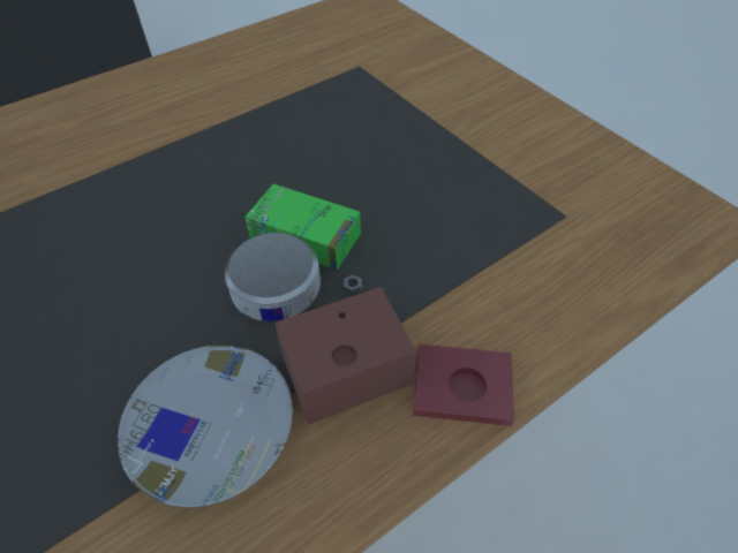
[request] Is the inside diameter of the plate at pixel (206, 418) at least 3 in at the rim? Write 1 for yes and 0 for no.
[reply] 1
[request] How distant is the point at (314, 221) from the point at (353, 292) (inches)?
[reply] 3 in.
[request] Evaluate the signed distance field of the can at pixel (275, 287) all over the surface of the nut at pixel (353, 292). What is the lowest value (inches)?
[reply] 1 in.
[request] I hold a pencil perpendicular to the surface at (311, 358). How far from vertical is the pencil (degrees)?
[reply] 0°.
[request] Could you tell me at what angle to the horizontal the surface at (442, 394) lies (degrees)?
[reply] 0°.
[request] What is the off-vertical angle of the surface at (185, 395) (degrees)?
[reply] 90°.
